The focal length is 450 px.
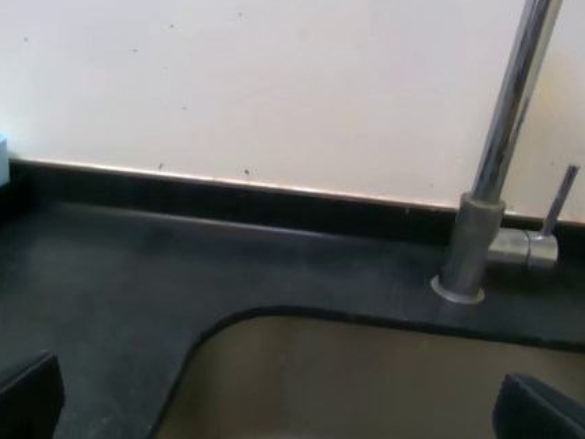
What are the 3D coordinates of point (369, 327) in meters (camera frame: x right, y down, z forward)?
(0.065, 0.091, 0.377)

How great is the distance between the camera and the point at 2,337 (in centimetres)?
32.5

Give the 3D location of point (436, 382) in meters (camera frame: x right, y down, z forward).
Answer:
(0.124, 0.140, 0.385)

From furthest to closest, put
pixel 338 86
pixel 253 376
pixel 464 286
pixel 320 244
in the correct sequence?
pixel 320 244
pixel 338 86
pixel 464 286
pixel 253 376

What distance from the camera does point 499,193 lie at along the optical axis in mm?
378

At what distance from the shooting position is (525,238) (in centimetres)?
39.2

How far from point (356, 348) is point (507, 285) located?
170 millimetres

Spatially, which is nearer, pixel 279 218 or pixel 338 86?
pixel 338 86

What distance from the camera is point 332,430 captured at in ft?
1.360

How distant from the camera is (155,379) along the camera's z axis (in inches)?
11.71

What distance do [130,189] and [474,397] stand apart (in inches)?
16.08

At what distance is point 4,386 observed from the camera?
78 millimetres

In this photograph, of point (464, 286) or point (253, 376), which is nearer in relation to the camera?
point (253, 376)

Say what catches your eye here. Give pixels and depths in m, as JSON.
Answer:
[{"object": "faucet", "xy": [499, 157], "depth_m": 0.363}]

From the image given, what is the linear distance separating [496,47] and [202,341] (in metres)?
0.374

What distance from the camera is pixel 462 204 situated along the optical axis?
386 millimetres

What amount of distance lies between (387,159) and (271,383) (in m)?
0.256

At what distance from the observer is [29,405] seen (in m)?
0.082
